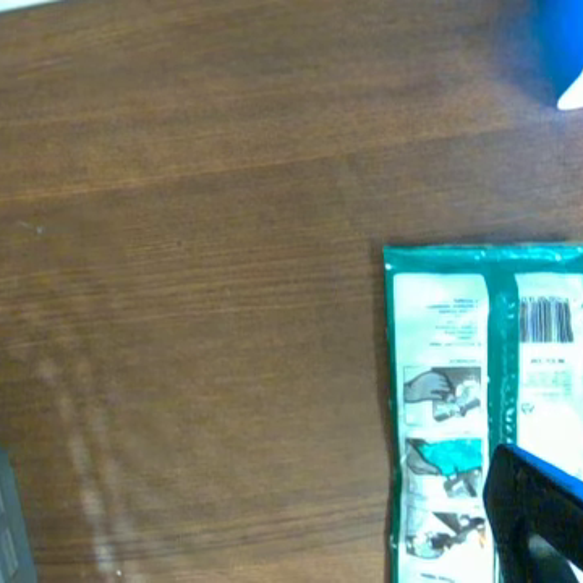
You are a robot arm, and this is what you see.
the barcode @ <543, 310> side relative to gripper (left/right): right
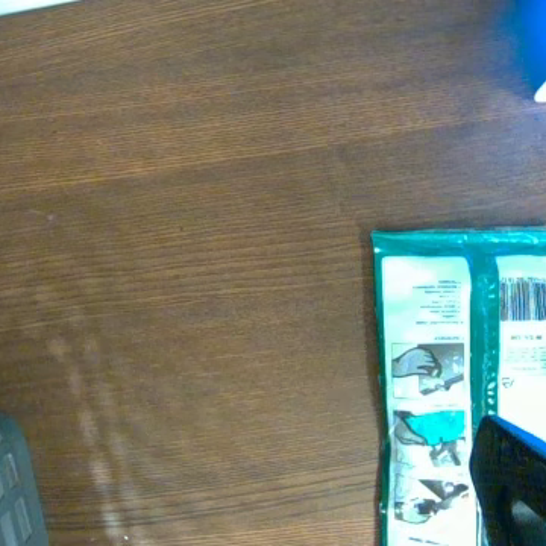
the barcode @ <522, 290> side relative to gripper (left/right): right
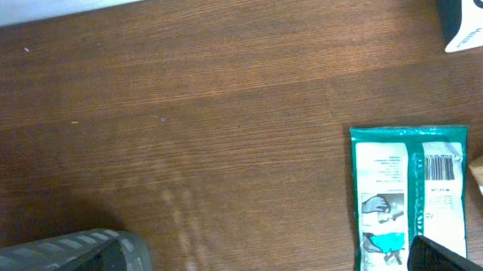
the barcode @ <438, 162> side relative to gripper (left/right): right
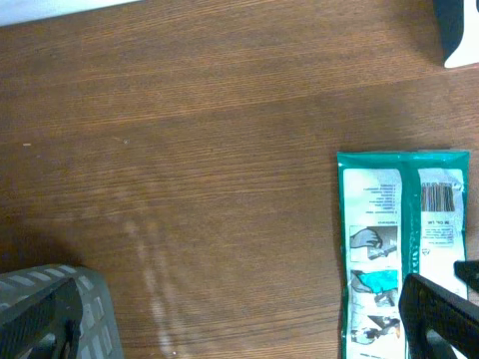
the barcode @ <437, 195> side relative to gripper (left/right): right
